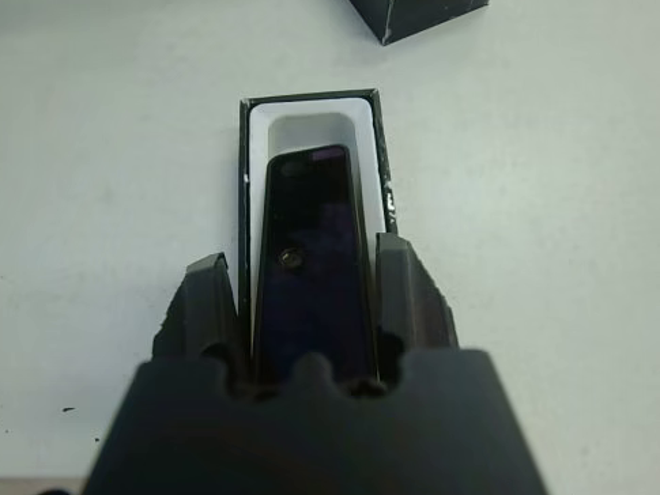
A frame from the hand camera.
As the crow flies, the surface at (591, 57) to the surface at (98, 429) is 24.0cm.
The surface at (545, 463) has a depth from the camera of 12.3cm.
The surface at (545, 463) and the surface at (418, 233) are 8.4cm apart.
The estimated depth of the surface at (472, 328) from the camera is 13.7cm.
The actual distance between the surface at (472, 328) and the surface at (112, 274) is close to 12.9cm.
